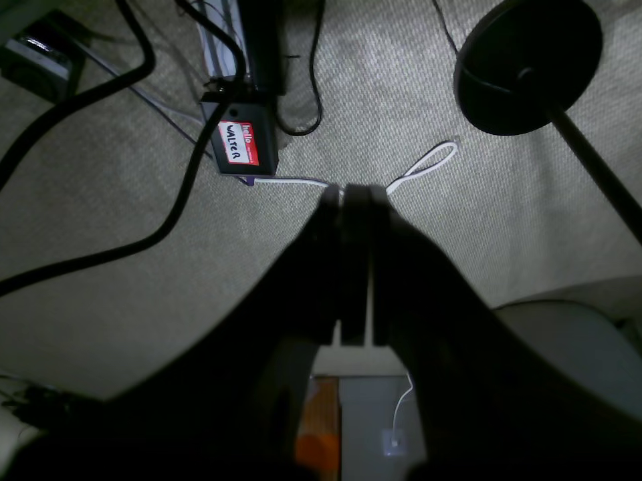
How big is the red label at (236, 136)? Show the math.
Real size ≈ 6.8 cm
Edge pixels: (233, 121), (243, 164)
Size in pixels = √((243 − 233)² + (164 − 121)²) = 44 px
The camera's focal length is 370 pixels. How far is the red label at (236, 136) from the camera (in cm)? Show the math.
Distance = focal length × real size ÷ size in pixels = 370 × 6.8 ÷ 44 = 57.2 cm
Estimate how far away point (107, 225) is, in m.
0.752
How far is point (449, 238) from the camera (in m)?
0.853
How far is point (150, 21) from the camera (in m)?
0.496
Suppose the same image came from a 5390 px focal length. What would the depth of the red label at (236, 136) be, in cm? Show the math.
Distance = focal length × real size ÷ size in pixels = 5390 × 6.8 ÷ 44 = 833.0 cm
